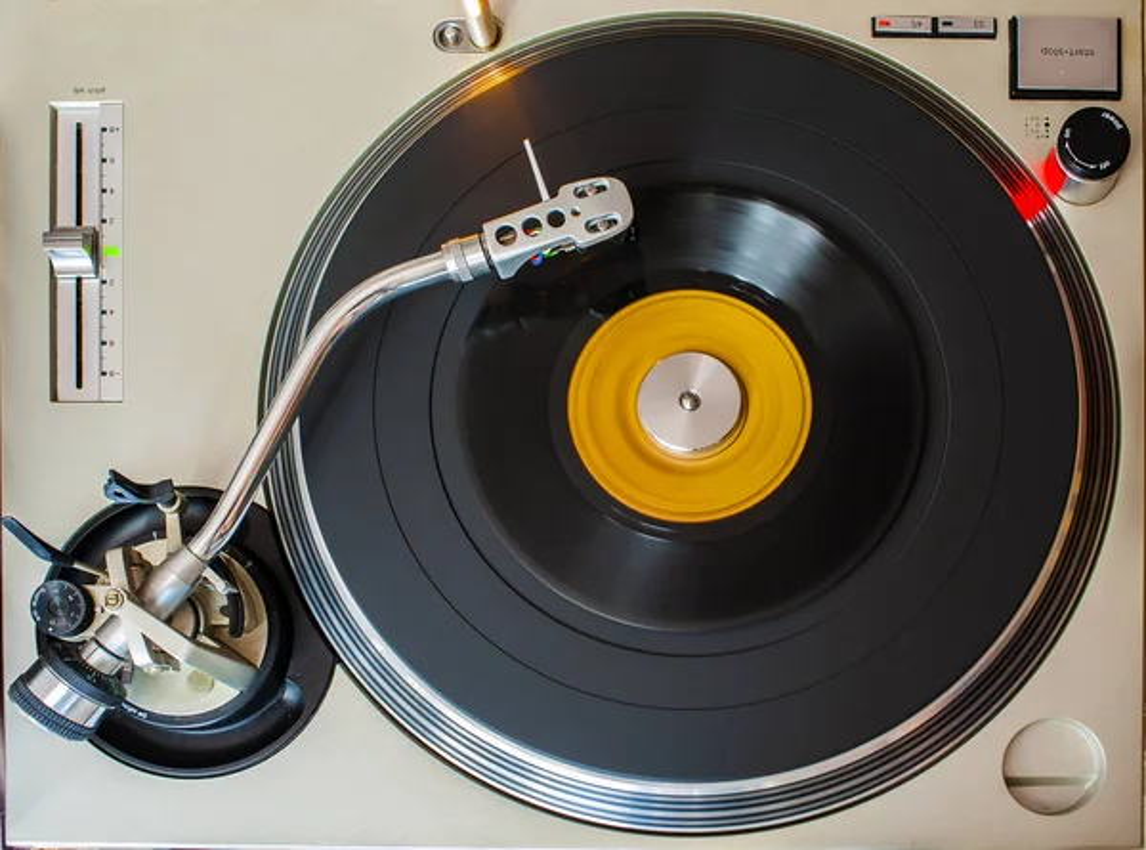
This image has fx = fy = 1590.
For the turntable control panel at pixel column 86, row 251, the width is 31 mm.
Comparing the silver tonearm tube at pixel column 190, row 564 and the metal bracket at pixel column 174, row 638, the one that measures more along its longest axis is the silver tonearm tube.
The real-world width of the start/stop button at pixel column 1066, row 58 is close to 44 mm.
